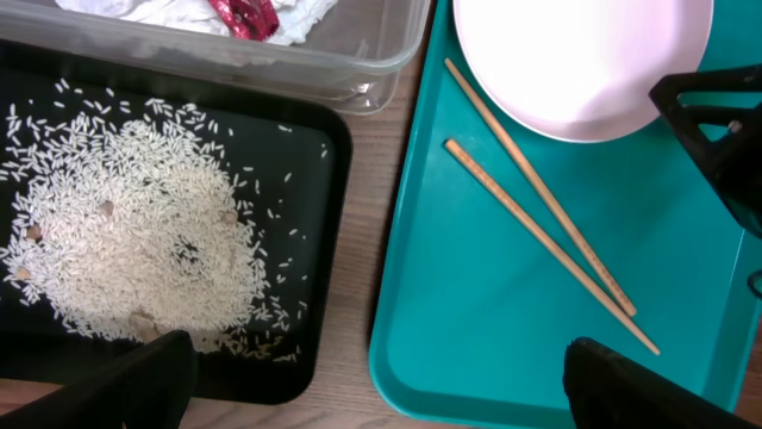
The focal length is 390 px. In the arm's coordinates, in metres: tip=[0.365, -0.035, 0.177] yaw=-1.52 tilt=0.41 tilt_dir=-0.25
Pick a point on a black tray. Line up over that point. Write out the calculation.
Black tray: at (45, 355)
Where the gripper would land: (347, 245)
Gap right in the picture ~ -0.196 m
Gap up in the picture ~ -0.069 m
Picture right, in the arm's axes = (cos(yaw), sin(yaw)) = (cos(-1.52), sin(-1.52)) = (0.051, -0.999)
Picture up, in the arm's axes = (-sin(yaw), cos(yaw)) = (0.999, 0.051)
Move = gap right * picture right + gap up * picture up = -0.196 * (0.051, -0.999) + (-0.069) * (0.999, 0.051) = (-0.079, 0.192) m
Goal = tip + move = (0.365, -0.035) + (-0.079, 0.192) = (0.286, 0.157) m
Length of the move = sqrt((-0.079)**2 + 0.192**2) = 0.208 m
Lined up to begin with (within 0.02 m)? 0.208 >= 0.02, so no
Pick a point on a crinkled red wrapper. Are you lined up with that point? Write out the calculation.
Crinkled red wrapper: at (250, 17)
Where the gripper would land: (347, 245)
Gap right in the picture ~ -0.058 m
Gap up in the picture ~ 0.139 m
Picture right, in the arm's axes = (cos(yaw), sin(yaw)) = (cos(-1.52), sin(-1.52)) = (0.051, -0.999)
Picture up, in the arm's axes = (-sin(yaw), cos(yaw)) = (0.999, 0.051)
Move = gap right * picture right + gap up * picture up = -0.058 * (0.051, -0.999) + 0.139 * (0.999, 0.051) = (0.136, 0.065) m
Goal = tip + move = (0.365, -0.035) + (0.136, 0.065) = (0.501, 0.030) m
Length of the move = sqrt(0.136**2 + 0.065**2) = 0.151 m
Lined up (within 0.02 m)? 0.151 >= 0.02, so no
